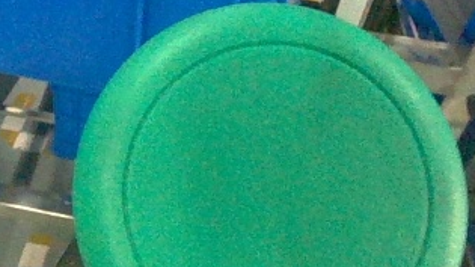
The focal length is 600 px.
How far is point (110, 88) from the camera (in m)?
0.065
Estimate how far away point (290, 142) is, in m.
0.065
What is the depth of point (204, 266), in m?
0.064
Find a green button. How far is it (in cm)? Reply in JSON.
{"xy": [269, 201], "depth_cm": 6.5}
